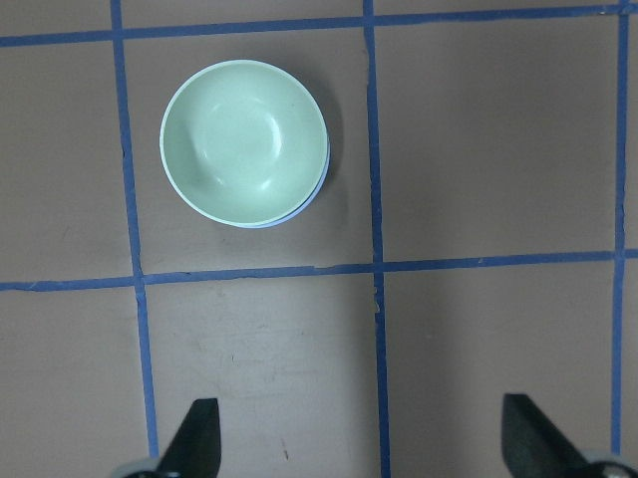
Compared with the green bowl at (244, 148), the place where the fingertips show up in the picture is lower.
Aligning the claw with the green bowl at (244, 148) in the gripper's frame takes 8.8 cm left and 11.3 cm up.
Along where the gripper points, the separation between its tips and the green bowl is 29.6 cm.
